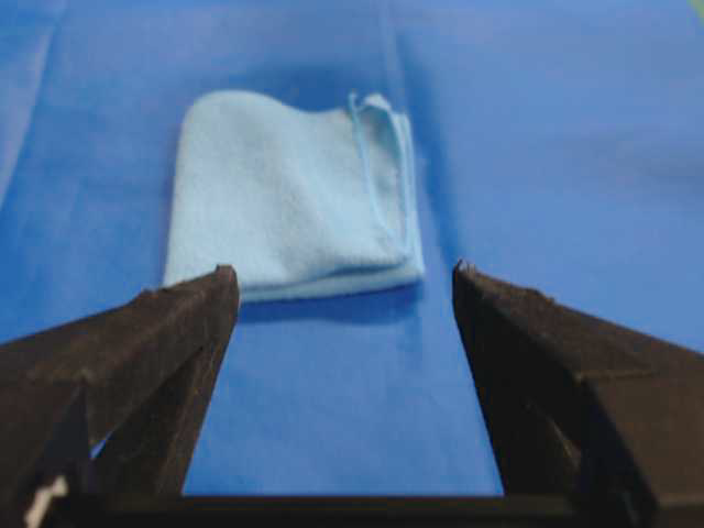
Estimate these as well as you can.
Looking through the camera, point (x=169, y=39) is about 56.6 centimetres away.
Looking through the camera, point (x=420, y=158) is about 46.3 centimetres away.
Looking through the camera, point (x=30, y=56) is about 55.8 centimetres away.
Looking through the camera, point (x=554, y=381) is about 10.3 centimetres away.
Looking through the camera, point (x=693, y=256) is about 40.5 centimetres away.
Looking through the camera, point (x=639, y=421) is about 8.8 centimetres away.
